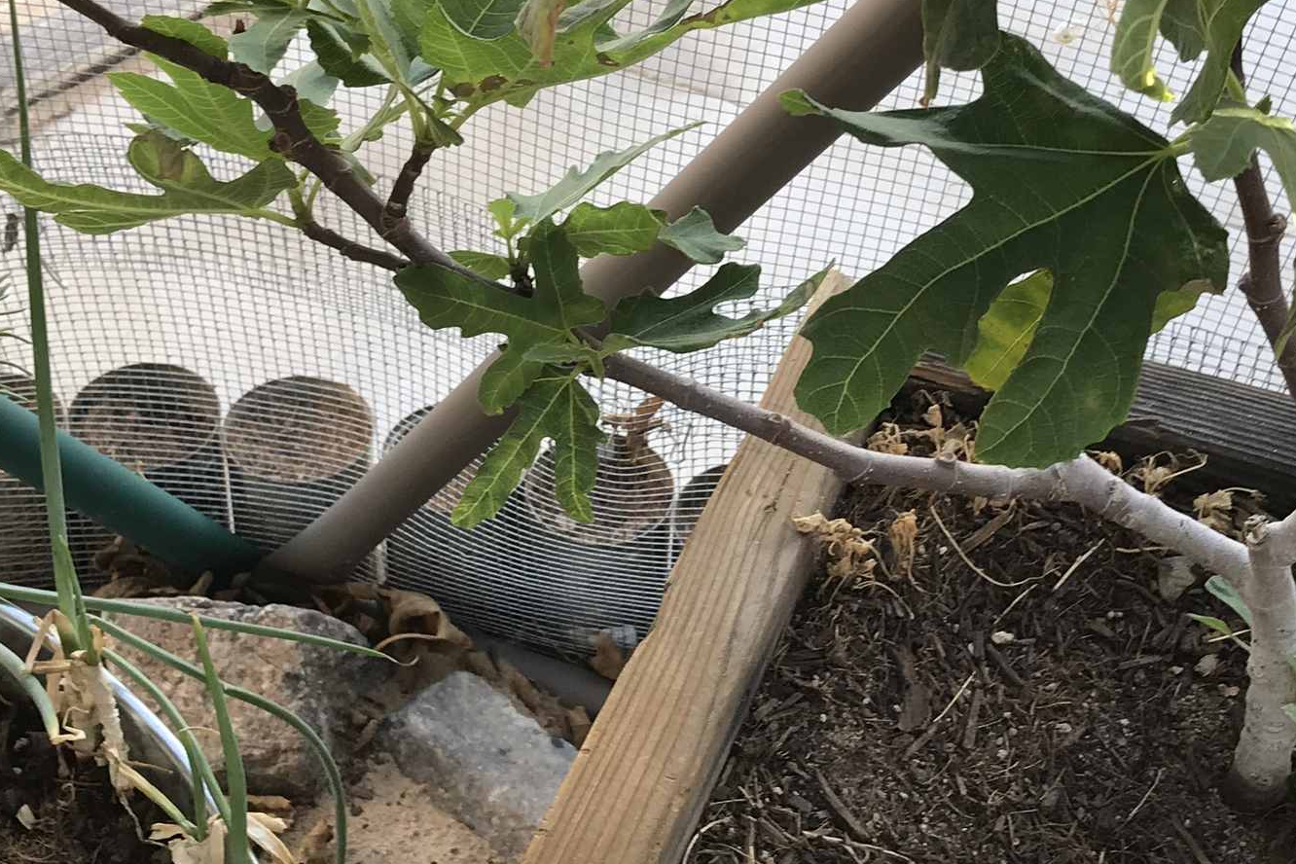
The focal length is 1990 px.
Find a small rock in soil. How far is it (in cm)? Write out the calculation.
Pixel: (274, 680)
Opposite edges: (125, 616), (350, 740)
Size in pixels = √((350 - 125)² + (740 - 616)²) = 257 px
Physical size ≈ 18.4 cm
Depth = focal length · physical size / size in pixels = 1990 · 18.4 / 257 = 142.5 cm
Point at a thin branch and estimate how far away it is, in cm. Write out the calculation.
Pixel: (948, 470)
Opposite edges: (603, 365), (1245, 552)
Size in pixels = √((1245 - 603)² + (552 - 365)²) = 669 px
Physical size ≈ 34.1 cm
Depth = focal length · physical size / size in pixels = 1990 · 34.1 / 669 = 101.4 cm
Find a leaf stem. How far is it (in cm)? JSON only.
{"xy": [41, 380], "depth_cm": 94.3}
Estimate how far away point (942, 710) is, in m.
1.124
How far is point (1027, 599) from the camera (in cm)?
116.8
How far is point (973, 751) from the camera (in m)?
1.110
